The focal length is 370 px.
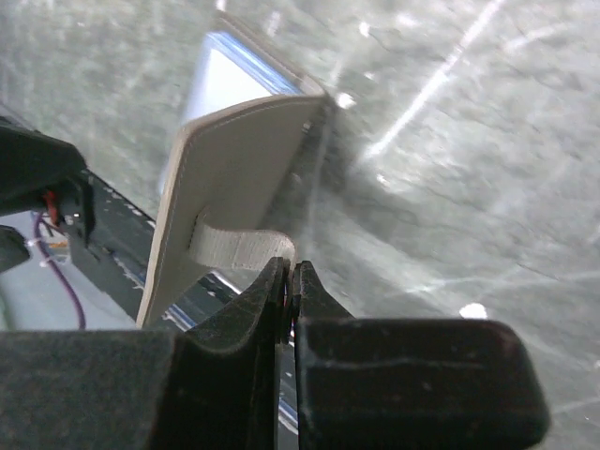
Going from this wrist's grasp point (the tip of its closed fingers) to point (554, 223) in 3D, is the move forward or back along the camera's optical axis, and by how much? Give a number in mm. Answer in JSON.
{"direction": "back", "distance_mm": 22}

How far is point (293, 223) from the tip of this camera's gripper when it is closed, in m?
0.053

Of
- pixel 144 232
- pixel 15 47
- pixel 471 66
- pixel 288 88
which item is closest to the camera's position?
pixel 471 66

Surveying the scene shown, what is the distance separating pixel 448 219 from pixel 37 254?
518mm

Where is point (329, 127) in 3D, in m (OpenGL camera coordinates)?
(0.010, 0.044, -0.170)

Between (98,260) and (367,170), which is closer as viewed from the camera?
(367,170)

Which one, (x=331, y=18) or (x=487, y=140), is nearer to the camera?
(x=487, y=140)

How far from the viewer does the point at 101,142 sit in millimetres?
300

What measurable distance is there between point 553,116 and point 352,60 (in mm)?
79

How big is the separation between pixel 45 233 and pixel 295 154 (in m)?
0.390

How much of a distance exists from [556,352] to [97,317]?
0.424 metres

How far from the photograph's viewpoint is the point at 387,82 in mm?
149

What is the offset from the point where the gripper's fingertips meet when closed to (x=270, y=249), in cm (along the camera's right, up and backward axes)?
(-1.2, 0.5, -0.4)

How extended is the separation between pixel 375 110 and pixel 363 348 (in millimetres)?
138

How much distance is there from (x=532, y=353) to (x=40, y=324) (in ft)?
2.164

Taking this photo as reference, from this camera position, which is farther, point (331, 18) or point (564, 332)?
point (331, 18)

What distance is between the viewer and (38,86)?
1.125ft

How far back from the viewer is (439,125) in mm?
141

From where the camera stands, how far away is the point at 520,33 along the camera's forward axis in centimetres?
11.9

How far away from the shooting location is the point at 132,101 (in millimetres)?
259

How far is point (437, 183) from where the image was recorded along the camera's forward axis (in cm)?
14.8

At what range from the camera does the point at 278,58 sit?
17.6cm

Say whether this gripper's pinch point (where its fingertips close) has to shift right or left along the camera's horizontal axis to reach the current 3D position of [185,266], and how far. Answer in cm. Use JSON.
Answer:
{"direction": "left", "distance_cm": 4.9}

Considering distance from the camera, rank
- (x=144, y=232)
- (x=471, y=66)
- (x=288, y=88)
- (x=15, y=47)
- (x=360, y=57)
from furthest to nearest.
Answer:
(x=15, y=47), (x=144, y=232), (x=288, y=88), (x=360, y=57), (x=471, y=66)

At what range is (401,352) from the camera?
0.105 ft

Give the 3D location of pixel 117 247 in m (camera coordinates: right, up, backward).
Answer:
(-0.170, -0.022, -0.329)

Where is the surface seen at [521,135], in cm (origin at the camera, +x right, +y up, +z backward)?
(7.4, 3.0, -12.6)
